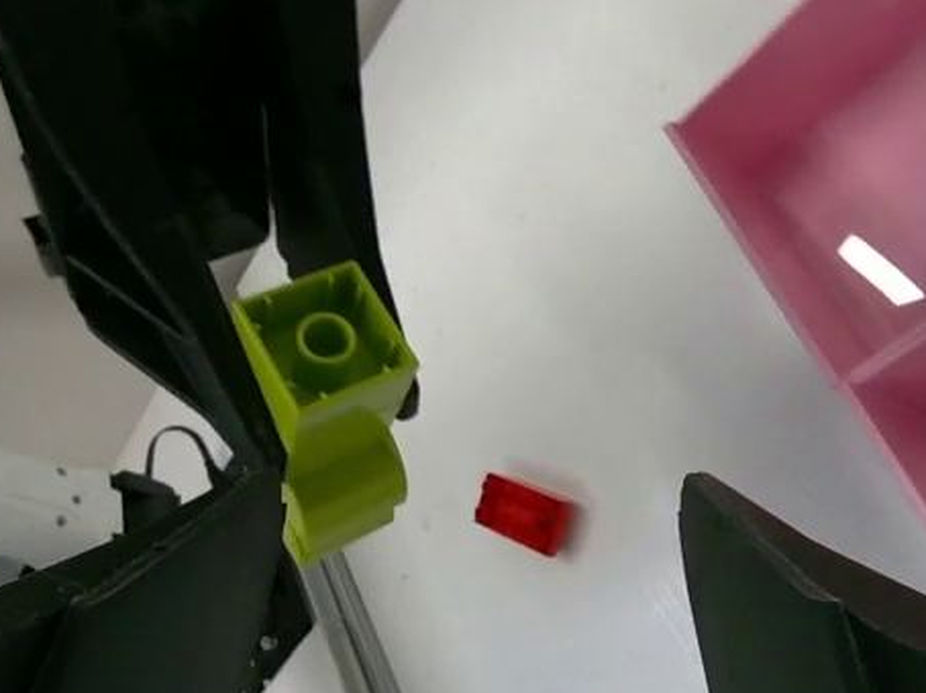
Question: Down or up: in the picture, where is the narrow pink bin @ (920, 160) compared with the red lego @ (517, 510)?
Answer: up

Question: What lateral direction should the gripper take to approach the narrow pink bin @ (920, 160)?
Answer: right

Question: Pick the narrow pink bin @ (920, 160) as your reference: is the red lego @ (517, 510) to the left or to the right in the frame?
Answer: left

